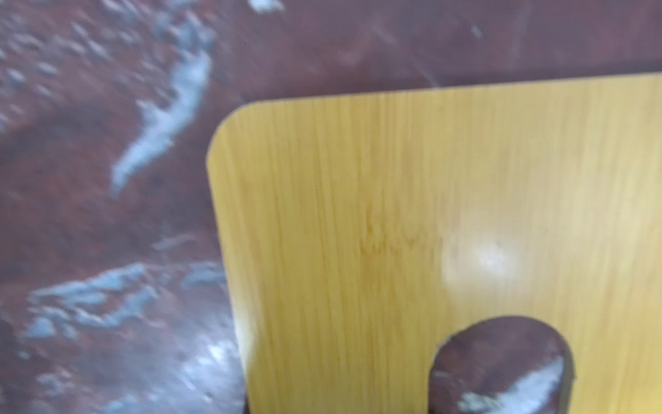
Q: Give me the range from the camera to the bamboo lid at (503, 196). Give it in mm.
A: 76 mm
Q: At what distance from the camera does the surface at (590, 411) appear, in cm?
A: 8.8 cm
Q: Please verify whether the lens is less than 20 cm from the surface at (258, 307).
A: Yes
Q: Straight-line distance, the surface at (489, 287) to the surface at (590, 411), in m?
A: 0.047 m
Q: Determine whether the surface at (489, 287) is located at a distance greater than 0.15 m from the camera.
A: No
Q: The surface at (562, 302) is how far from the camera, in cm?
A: 8.1 cm
